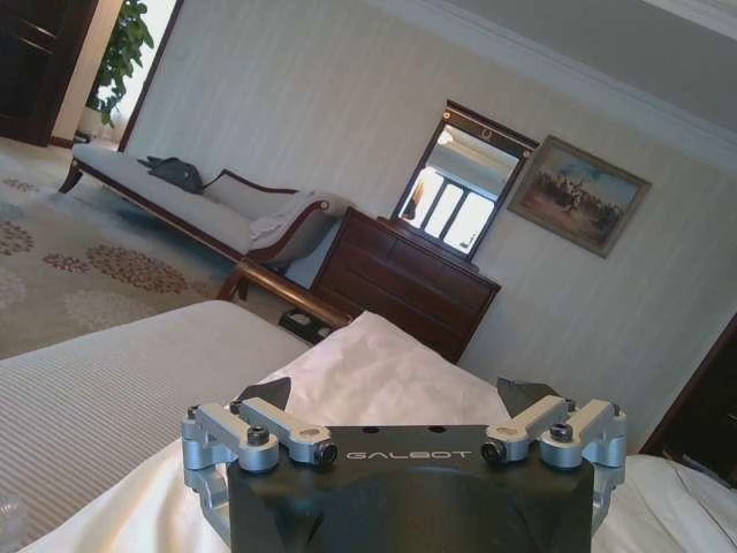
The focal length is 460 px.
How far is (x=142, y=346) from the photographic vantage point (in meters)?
1.09

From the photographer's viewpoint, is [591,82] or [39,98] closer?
[591,82]

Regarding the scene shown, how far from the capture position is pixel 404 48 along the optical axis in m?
3.33

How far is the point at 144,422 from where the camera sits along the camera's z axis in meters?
0.86

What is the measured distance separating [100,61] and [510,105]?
144.64 inches

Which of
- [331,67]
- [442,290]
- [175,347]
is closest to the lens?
[175,347]

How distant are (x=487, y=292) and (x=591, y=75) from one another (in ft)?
5.50

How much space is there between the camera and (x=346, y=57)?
3408 millimetres

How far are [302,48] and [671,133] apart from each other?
8.918ft

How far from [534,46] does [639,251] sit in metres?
1.61

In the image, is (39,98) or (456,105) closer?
(456,105)

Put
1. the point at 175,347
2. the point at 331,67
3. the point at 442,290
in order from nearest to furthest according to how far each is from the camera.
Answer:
the point at 175,347
the point at 442,290
the point at 331,67

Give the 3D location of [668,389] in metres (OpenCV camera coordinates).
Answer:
(2.146, 0.770, 3.253)

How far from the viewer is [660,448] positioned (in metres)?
3.17

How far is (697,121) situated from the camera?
3.03 m

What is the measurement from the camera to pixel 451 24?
128.38 inches

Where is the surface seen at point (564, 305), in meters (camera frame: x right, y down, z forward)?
(1.424, 0.167, 3.325)

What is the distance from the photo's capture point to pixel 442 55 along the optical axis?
329.5cm

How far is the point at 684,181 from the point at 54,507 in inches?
147.35

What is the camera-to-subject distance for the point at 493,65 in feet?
10.65

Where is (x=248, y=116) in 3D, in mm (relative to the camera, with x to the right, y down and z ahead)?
(-960, -1306, 3570)

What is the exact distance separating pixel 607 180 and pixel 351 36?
2137mm

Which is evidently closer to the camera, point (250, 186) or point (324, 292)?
point (324, 292)
